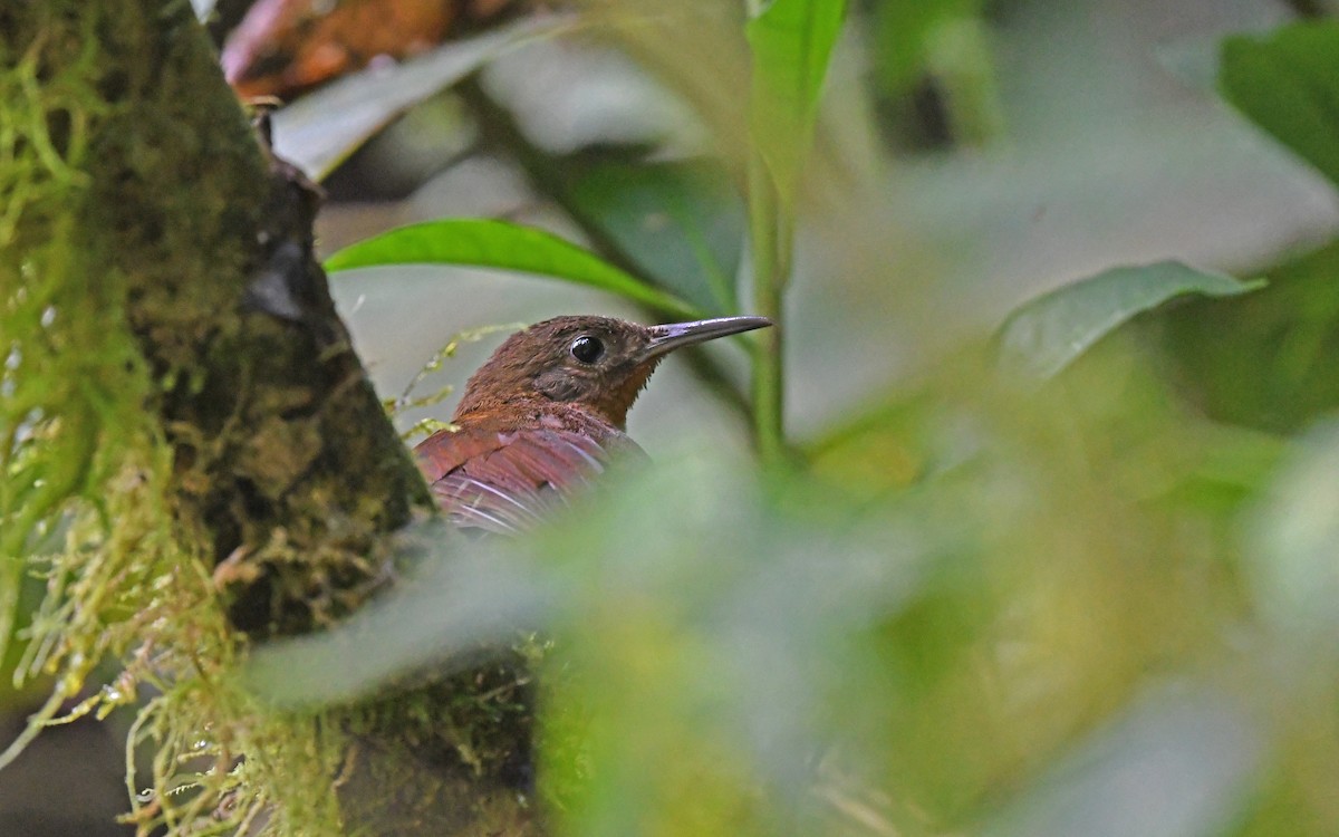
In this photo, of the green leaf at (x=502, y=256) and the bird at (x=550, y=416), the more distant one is the bird.
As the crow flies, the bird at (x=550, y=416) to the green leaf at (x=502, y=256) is 2.8in.
